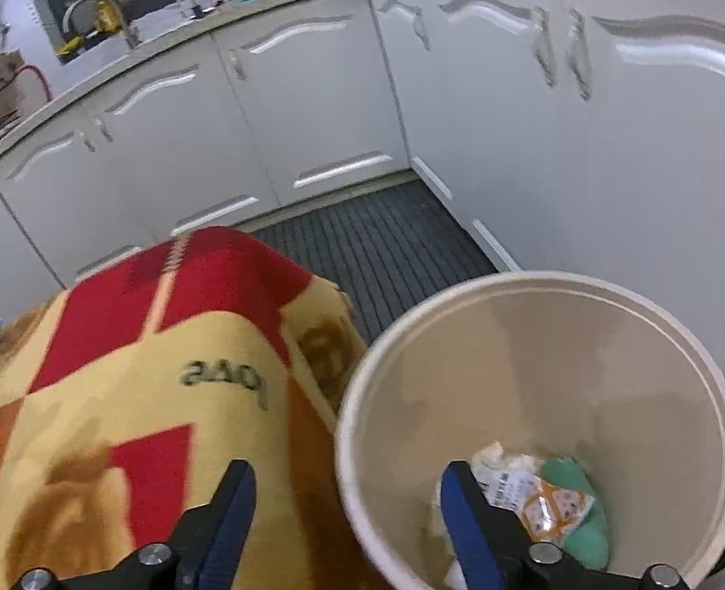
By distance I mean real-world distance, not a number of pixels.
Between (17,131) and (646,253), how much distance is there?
1642 mm

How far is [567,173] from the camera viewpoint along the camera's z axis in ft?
1.72

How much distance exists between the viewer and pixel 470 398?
0.38 m

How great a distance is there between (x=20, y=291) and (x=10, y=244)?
18.5 cm

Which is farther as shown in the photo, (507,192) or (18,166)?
(18,166)

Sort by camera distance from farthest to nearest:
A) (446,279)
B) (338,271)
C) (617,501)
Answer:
1. (338,271)
2. (446,279)
3. (617,501)

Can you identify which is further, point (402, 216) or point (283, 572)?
point (402, 216)

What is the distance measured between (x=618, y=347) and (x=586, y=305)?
0.152 ft

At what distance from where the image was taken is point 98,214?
4.203 ft

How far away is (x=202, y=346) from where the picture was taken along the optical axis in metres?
0.24

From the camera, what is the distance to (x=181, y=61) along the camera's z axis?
106.8cm

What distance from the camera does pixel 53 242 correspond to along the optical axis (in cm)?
128.4

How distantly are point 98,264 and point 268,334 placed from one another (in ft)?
4.76

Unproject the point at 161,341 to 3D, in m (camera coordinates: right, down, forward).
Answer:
(-0.131, 0.027, 0.255)

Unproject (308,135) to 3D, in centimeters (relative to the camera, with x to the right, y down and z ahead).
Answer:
(-16.9, -52.9, 132.1)

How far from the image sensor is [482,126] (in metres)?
0.75

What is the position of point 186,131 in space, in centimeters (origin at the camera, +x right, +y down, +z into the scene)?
(-54.5, -54.4, 121.0)

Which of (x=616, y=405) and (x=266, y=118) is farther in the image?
(x=266, y=118)

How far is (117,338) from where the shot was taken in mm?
275

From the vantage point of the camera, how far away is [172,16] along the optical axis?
1.33 meters

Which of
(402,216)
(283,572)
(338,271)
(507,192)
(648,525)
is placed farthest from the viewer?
(402,216)

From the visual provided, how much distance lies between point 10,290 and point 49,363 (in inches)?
47.65

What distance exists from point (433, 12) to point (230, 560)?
92.2cm
